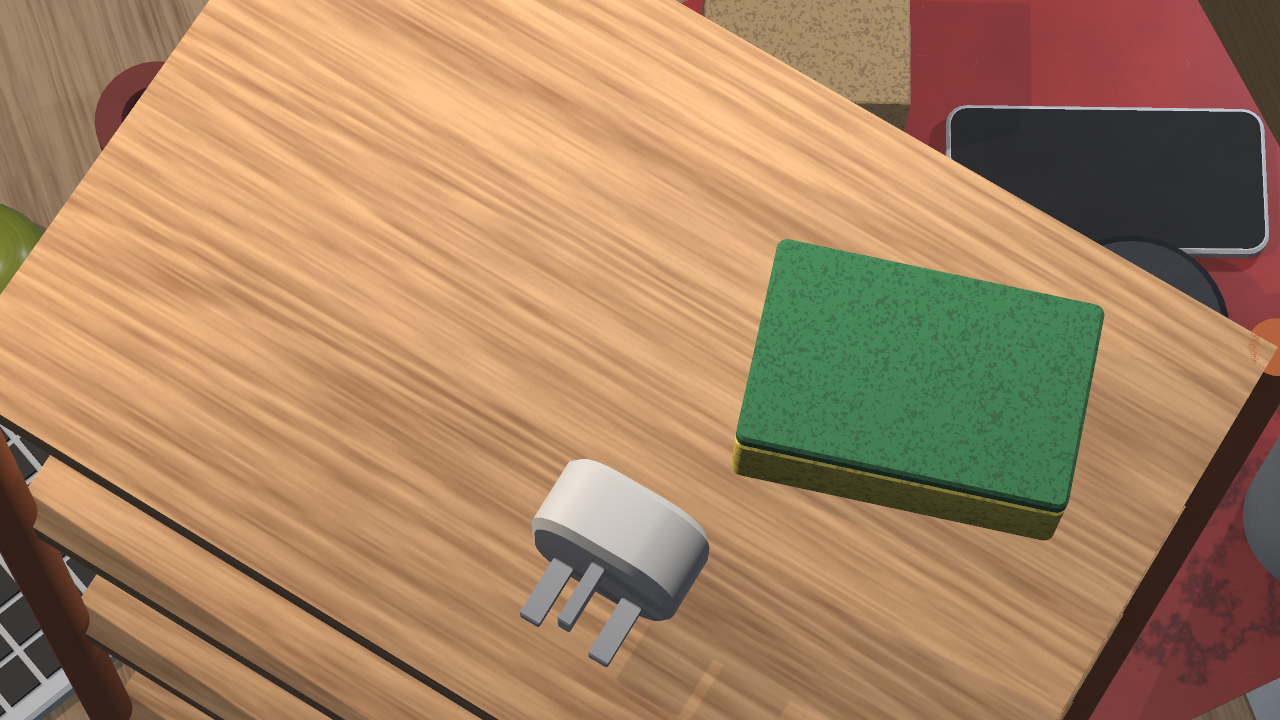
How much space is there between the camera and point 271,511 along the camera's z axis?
1079 mm

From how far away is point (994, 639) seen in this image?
1072mm

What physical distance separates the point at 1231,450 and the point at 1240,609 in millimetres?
524

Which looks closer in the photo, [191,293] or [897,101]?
[191,293]

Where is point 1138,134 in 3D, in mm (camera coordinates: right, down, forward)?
(226, -102, 1738)

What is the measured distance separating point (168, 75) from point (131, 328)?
78 millimetres

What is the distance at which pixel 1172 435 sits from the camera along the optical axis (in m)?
1.091

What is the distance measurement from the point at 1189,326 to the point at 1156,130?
64.9 cm

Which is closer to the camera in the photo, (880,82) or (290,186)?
(290,186)

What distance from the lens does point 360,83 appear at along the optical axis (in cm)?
111.9

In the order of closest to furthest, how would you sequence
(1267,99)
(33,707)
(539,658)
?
1. (539,658)
2. (33,707)
3. (1267,99)

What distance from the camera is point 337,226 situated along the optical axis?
110.5cm

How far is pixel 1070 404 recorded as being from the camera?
1.055 metres

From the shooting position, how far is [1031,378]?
105.7cm

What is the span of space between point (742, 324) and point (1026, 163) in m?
0.655

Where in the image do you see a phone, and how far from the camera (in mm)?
(1127, 170), 1732 mm

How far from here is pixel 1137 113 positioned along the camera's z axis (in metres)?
1.741

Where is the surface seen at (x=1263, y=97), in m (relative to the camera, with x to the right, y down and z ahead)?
(0.421, -0.177, 2.590)
